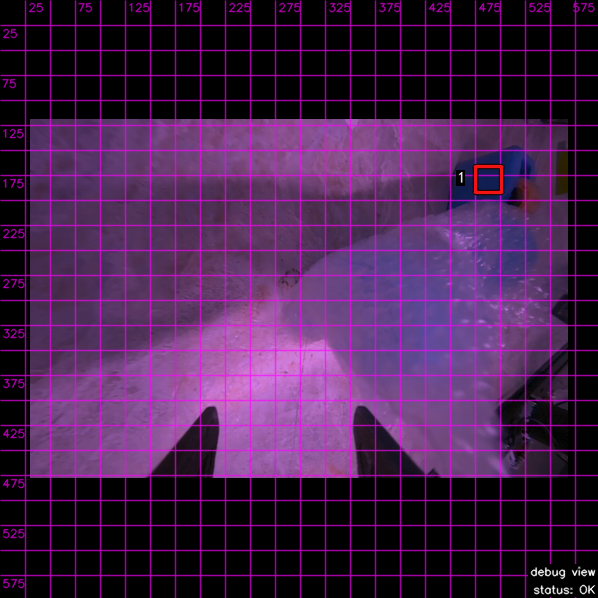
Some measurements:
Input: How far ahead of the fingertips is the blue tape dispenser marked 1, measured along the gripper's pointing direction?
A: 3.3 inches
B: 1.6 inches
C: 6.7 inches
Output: C
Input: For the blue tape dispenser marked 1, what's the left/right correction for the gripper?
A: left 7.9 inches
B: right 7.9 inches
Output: B
